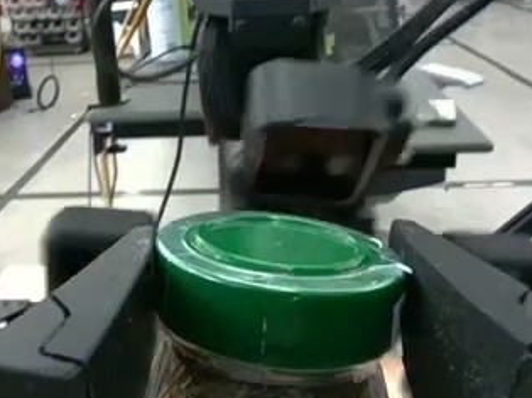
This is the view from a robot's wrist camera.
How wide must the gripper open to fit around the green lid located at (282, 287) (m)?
About 0.04 meters.
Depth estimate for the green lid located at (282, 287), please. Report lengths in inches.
About 3 inches.
